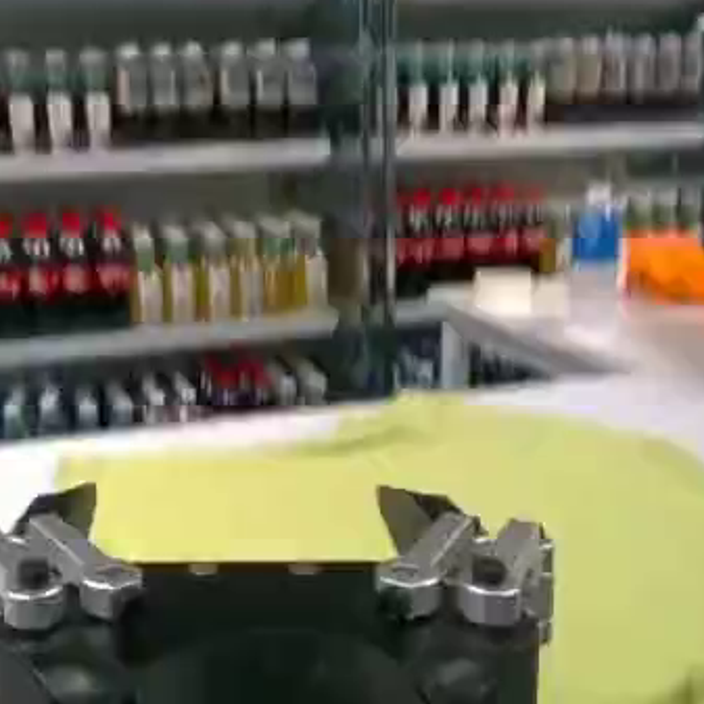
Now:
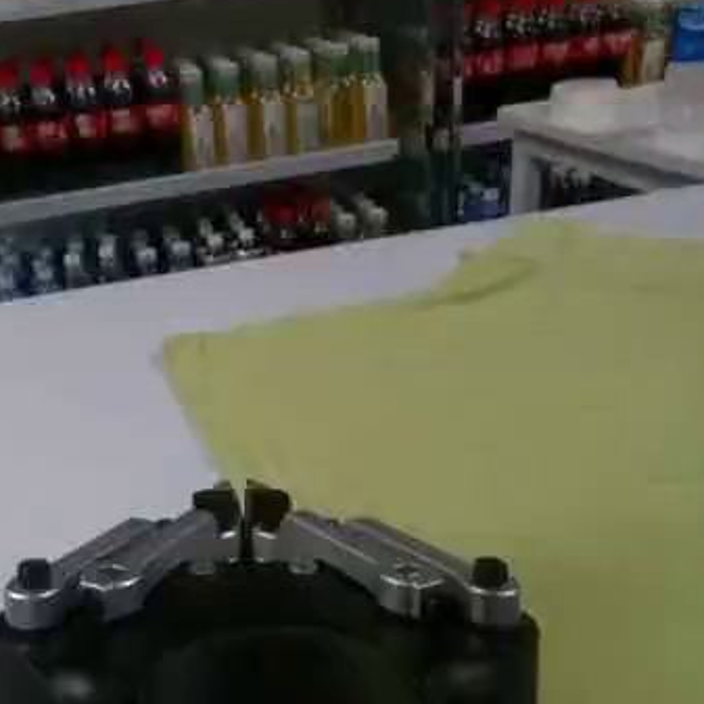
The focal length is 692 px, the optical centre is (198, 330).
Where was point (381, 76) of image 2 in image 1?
[321, 253]
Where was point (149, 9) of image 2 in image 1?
[111, 180]
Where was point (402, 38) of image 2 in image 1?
[341, 222]
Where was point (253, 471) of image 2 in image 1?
hidden
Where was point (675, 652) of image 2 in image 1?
out of view
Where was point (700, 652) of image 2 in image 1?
out of view
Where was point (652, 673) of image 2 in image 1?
out of view
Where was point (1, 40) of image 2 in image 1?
out of view
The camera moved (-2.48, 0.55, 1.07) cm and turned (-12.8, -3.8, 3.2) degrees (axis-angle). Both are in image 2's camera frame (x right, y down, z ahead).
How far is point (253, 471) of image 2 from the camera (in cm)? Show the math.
Match in image 1: hidden, so can't triangulate
Depth by eye ~ 40.4 cm
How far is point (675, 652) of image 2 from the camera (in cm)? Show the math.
Match in image 1: out of view, so can't triangulate
Depth by eye ~ 26.9 cm
